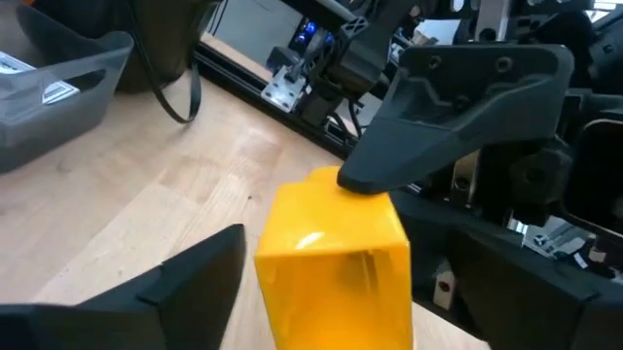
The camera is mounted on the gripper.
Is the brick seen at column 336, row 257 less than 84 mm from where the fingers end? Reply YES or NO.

YES

